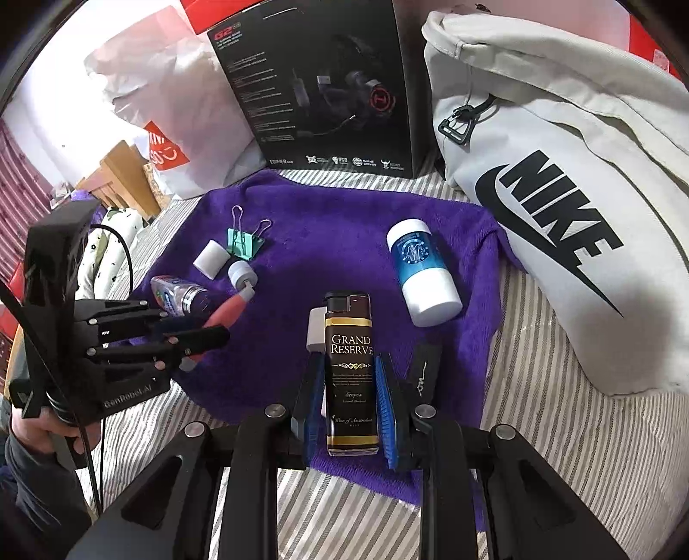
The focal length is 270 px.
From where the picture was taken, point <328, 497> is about 14 centimeters away.
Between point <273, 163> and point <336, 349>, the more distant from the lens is point <273, 163>.
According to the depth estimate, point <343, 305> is 13 centimeters from the camera.
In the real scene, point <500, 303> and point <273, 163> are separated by 33 centimeters, point to point.
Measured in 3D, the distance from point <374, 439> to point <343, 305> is 7 centimeters.
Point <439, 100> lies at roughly 20 centimeters from the camera.
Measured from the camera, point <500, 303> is 16 centimeters away.
